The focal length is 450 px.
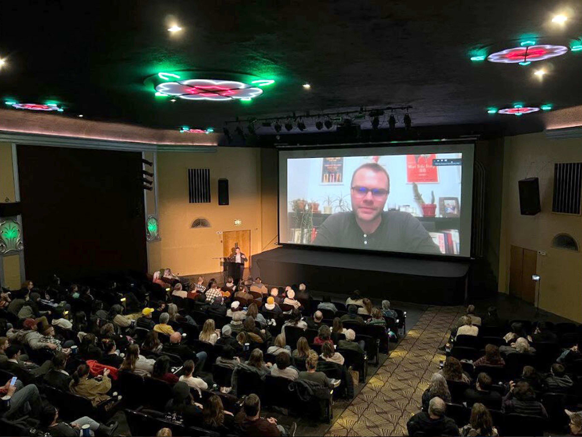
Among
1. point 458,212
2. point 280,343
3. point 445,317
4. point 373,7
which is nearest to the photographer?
point 373,7

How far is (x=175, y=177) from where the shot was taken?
14.9 meters

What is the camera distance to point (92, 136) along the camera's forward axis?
12382mm

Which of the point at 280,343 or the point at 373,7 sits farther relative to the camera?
the point at 280,343

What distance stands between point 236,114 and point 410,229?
20.3 feet

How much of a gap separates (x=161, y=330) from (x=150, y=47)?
4.21 m

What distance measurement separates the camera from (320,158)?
47.5 ft

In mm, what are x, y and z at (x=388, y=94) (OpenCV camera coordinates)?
(1699, -2175, 7800)

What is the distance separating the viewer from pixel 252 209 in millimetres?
16545

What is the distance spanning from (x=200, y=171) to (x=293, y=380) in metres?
11.3

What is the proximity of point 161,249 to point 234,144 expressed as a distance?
14.7ft

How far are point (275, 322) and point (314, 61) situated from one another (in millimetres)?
4596

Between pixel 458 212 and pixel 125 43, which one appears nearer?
pixel 125 43

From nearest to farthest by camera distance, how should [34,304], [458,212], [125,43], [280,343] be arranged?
[125,43]
[280,343]
[34,304]
[458,212]

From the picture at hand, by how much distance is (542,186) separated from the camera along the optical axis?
10.3 m

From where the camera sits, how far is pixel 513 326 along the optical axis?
7334mm

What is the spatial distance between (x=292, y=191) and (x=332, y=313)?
23.1ft

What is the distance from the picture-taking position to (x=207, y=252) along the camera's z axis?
15659 millimetres

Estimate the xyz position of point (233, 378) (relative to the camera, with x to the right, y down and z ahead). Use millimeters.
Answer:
(-685, 1908, 5323)

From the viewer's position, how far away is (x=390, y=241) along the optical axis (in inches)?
531

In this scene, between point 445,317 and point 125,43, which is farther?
point 445,317

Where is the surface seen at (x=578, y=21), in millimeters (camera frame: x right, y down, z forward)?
(2679, -1833, 4157)

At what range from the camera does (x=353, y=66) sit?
5857 millimetres
